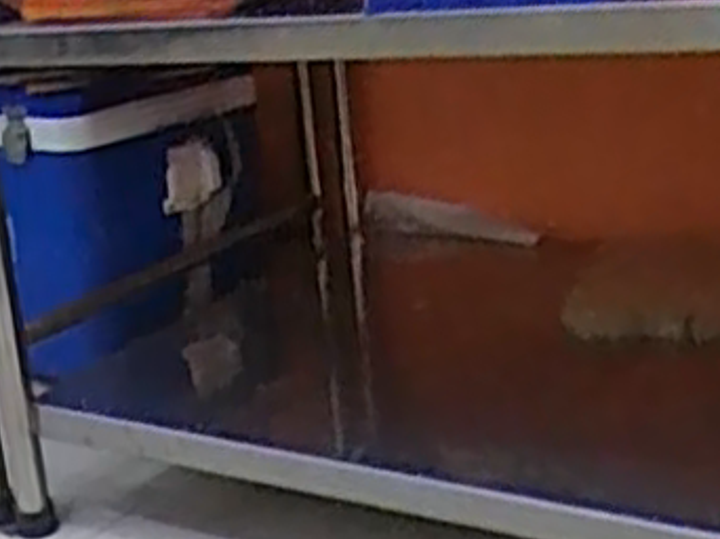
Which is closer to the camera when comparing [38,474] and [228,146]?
[38,474]

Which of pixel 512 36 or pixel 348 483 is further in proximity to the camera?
pixel 348 483

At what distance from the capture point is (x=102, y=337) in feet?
4.74

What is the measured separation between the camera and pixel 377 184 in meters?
1.63

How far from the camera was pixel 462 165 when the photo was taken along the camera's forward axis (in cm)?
160.3

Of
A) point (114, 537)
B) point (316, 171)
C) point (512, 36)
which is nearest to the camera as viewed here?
point (512, 36)

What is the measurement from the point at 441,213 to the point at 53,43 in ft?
1.99

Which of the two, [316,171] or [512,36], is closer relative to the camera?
[512,36]

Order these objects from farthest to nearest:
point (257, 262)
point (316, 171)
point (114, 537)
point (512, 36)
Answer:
1. point (316, 171)
2. point (257, 262)
3. point (114, 537)
4. point (512, 36)

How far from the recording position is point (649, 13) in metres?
0.88

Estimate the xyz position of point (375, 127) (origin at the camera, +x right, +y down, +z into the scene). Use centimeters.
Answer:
(1.8, -16.8, 160.5)

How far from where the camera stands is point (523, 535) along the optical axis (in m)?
0.99

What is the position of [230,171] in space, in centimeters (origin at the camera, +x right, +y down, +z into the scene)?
(-15.0, -11.4, 156.7)

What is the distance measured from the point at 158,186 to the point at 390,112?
0.28 m

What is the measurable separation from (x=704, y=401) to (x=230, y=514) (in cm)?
45.3

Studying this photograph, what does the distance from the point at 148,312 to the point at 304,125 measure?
29.1 cm

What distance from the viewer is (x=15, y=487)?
128.6 centimetres

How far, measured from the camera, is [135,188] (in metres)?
1.57

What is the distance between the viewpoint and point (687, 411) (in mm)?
1286

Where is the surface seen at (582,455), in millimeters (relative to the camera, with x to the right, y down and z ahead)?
(209, 177, 1328)

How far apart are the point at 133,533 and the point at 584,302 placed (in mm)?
500

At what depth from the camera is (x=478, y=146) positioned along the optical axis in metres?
1.54

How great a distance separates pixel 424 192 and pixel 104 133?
0.39 m
